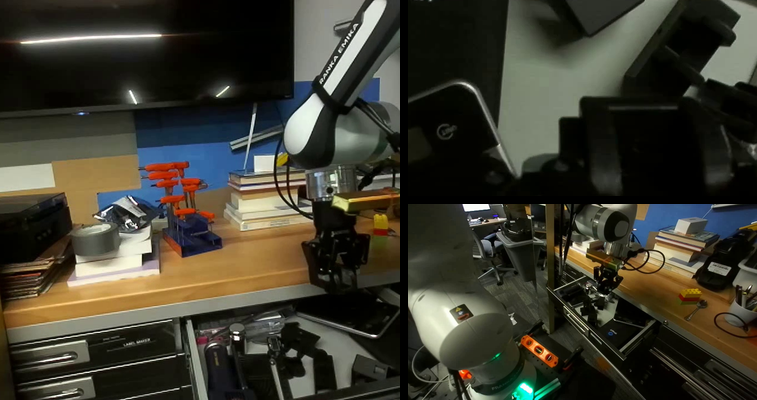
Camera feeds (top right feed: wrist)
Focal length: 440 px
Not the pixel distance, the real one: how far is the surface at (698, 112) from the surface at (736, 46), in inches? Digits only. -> 7.9
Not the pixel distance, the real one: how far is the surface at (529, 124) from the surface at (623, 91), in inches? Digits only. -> 2.9
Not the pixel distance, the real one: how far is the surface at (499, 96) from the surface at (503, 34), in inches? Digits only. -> 1.7
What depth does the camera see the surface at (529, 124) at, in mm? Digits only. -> 327
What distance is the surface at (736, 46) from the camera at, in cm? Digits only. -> 33.4
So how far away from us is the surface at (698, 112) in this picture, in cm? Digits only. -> 15.5
